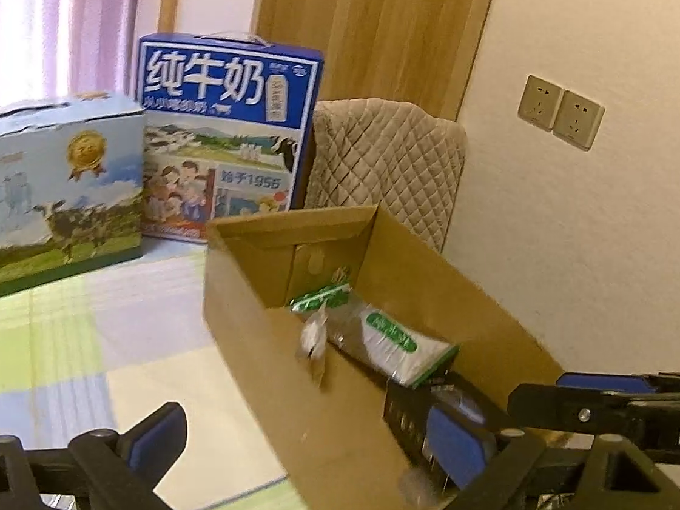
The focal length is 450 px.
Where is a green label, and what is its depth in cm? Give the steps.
Location: (377, 320)
Endpoints: (368, 314), (416, 348)
Apparent span = √((416 - 368)² + (348 - 314)²) = 59 px
Physical span ≈ 6.3 cm
Distance = focal length × physical span / apparent span = 450 × 6.3 / 59 = 48.1 cm
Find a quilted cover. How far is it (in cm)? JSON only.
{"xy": [387, 153], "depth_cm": 76.5}
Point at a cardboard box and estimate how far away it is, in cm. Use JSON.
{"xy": [30, 194], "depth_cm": 41.5}
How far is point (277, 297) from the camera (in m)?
0.533
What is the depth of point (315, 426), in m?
0.298
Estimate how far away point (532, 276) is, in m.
0.829
